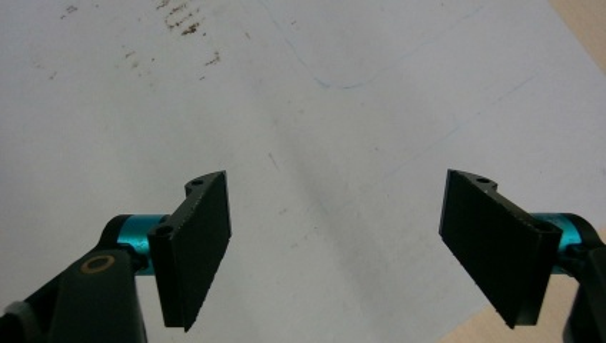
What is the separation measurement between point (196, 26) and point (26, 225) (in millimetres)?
208

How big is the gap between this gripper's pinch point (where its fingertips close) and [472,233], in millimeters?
48

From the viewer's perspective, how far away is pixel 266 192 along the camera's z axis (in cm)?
24.3

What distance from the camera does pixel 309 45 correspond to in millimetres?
255

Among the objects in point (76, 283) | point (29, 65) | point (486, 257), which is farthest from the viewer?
point (29, 65)

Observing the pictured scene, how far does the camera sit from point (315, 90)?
0.822ft

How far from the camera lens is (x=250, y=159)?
0.806ft

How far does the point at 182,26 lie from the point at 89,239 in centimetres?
18.7

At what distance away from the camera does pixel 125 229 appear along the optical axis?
0.075 meters

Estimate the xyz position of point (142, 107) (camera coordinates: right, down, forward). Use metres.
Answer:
(-0.130, -0.051, 0.251)

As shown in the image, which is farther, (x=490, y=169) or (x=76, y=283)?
(x=490, y=169)

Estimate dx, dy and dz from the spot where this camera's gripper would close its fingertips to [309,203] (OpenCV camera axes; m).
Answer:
(-0.004, 0.019, 0.129)

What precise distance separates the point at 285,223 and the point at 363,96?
11.9cm

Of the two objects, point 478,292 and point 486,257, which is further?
point 478,292

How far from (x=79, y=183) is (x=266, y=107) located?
0.161 metres

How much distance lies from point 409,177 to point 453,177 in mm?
152

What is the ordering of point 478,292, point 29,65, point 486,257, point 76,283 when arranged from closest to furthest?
point 76,283 → point 486,257 → point 478,292 → point 29,65

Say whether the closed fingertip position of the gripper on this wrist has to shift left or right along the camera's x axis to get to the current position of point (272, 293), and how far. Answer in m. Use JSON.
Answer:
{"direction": "left", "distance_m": 0.032}

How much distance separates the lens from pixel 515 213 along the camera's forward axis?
0.070m

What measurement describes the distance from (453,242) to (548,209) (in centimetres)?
20.3

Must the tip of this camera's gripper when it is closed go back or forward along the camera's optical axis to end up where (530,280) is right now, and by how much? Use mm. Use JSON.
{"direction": "back", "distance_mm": 47}

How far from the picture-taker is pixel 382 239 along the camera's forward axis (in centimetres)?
23.8

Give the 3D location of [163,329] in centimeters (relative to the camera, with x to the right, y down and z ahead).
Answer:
(-10.5, 12.0, 23.3)

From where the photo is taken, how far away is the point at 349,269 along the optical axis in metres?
0.236

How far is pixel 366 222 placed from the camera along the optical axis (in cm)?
24.0

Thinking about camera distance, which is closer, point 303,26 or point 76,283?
point 76,283

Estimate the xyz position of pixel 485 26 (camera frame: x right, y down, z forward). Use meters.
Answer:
(0.151, -0.120, 0.255)
